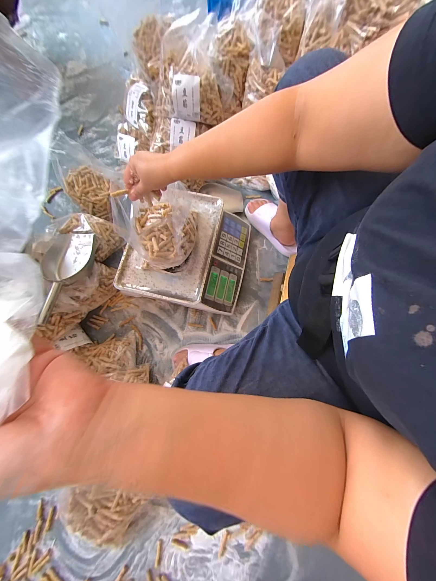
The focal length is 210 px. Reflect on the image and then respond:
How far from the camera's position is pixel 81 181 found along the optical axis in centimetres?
65.8

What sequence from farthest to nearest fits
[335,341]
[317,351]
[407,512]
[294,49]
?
1. [294,49]
2. [317,351]
3. [335,341]
4. [407,512]

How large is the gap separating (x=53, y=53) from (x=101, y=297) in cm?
116.6

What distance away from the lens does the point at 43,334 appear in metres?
0.529

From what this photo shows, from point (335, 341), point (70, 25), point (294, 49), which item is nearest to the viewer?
point (335, 341)

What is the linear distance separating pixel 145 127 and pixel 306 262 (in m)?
0.692

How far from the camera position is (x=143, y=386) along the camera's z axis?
16.1 cm

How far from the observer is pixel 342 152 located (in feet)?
0.792

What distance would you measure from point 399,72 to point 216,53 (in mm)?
691

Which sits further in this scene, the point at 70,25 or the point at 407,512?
the point at 70,25

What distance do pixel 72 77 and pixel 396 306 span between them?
134.1 centimetres

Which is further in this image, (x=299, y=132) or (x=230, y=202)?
(x=230, y=202)

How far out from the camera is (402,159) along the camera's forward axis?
0.688ft

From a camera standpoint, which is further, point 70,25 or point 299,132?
point 70,25

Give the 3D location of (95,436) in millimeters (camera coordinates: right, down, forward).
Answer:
(-73, 87, 125)

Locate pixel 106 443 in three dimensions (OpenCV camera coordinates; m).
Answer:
(-0.067, 0.091, 0.125)

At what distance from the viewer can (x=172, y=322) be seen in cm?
66.6

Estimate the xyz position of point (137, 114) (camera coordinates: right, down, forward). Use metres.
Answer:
(-0.256, -0.560, 0.669)

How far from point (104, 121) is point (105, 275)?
67.4 centimetres

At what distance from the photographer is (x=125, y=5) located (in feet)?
3.279

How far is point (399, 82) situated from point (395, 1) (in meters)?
0.551

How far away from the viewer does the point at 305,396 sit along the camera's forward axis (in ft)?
0.817

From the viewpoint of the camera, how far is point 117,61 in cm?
90.6
